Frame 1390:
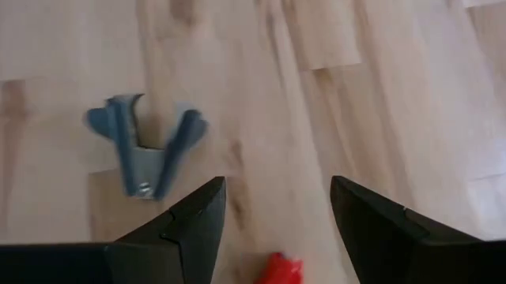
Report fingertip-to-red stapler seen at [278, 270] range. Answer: 6 centimetres
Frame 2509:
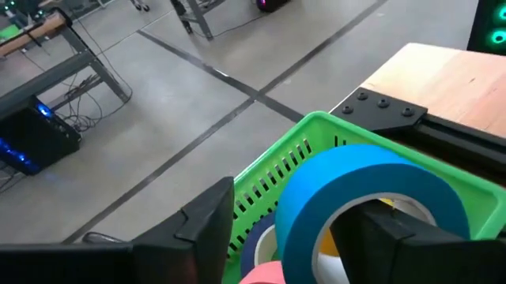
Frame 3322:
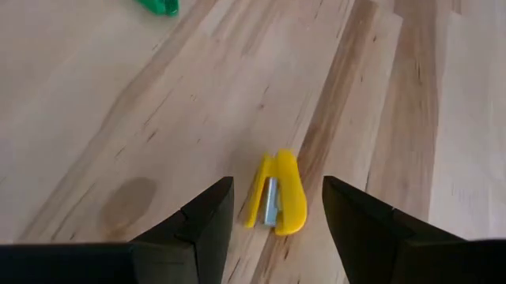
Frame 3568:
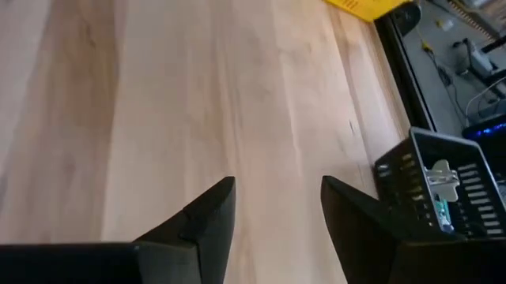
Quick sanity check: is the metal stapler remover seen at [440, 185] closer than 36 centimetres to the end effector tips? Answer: Yes
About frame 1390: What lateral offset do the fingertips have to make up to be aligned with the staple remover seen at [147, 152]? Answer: 7 centimetres left
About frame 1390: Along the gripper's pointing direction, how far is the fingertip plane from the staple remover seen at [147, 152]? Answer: 3 centimetres
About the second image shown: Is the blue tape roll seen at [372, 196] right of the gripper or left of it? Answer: Right
